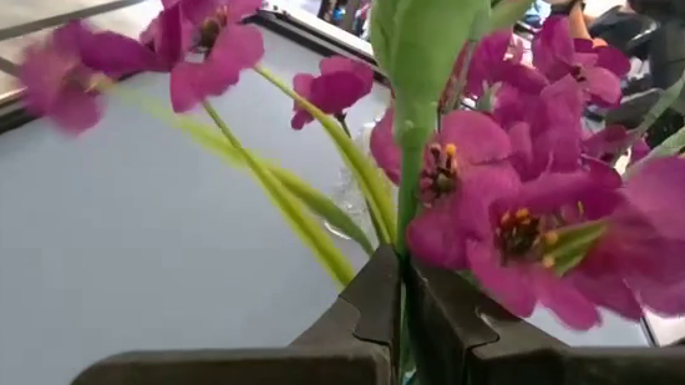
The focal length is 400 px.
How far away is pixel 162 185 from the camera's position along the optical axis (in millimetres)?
401

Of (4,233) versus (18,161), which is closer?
(4,233)

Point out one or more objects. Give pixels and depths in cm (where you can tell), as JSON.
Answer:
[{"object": "magenta blossoms", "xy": [523, 232]}, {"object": "broad green leaf", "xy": [422, 25], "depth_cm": 8.5}]

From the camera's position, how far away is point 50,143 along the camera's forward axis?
1.277 ft

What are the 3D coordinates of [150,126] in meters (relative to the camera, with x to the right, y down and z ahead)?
(-0.212, -0.073, 0.458)

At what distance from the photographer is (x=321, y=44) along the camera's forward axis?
0.784 meters

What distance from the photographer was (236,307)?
1.089 ft

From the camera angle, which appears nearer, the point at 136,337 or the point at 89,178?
the point at 136,337

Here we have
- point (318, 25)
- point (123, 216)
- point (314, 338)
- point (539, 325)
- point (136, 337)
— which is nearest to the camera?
point (314, 338)

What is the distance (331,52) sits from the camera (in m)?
0.783

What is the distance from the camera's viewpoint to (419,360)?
0.284 feet

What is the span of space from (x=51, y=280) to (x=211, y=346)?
12.1 centimetres

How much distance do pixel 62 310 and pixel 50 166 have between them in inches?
5.95

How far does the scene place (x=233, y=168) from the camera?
0.455 m

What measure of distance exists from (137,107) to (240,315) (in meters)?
0.288

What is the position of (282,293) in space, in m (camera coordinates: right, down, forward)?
(-0.053, 0.089, 0.358)

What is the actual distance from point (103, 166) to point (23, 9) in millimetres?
2352

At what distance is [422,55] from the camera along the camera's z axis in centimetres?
8.8
